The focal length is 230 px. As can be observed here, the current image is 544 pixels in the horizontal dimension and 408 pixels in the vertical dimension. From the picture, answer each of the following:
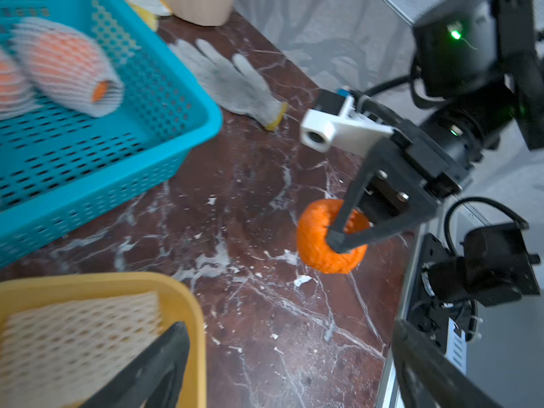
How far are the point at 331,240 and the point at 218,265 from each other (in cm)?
16.1

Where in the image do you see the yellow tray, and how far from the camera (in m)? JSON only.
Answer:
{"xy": [186, 295], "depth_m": 0.193}

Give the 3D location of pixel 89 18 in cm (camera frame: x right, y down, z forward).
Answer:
(-21.7, -20.8, 29.1)

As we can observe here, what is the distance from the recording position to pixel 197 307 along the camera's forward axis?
0.632ft

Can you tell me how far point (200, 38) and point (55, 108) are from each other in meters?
0.282

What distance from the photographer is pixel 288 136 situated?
0.429 meters

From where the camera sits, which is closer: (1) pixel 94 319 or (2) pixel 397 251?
(1) pixel 94 319

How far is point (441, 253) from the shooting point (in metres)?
0.421

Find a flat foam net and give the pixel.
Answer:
[70, 338]

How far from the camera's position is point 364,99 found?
8.50 inches

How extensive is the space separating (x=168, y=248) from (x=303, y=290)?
0.572 ft

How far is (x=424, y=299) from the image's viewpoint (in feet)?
1.163

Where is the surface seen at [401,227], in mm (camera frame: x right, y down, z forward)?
(90, 16, 152)

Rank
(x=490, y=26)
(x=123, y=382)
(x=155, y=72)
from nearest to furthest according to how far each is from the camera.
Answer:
(x=123, y=382), (x=490, y=26), (x=155, y=72)

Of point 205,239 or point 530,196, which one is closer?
point 205,239

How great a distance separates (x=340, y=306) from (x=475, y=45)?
0.291 metres

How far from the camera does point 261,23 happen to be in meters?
0.628

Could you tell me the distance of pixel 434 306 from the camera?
0.349 m

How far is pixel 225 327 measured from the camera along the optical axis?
0.252m
